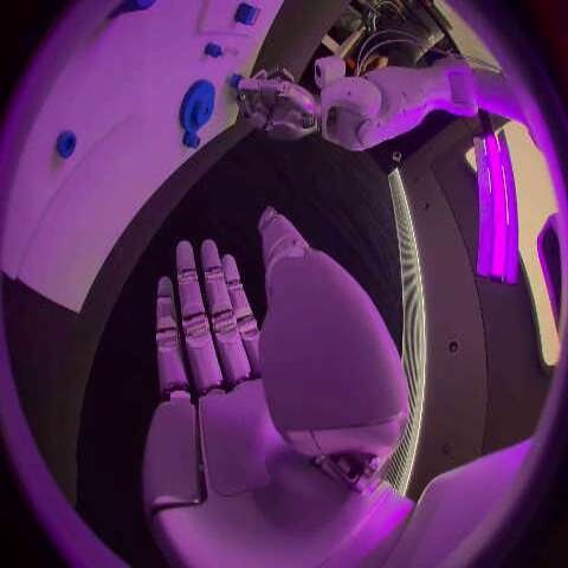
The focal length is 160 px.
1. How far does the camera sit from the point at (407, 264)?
About 127.5 centimeters from the camera.
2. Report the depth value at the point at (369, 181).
The camera is 155.8 centimeters from the point at (369, 181).
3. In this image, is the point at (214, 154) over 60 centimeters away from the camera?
No
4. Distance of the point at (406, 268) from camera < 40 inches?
No
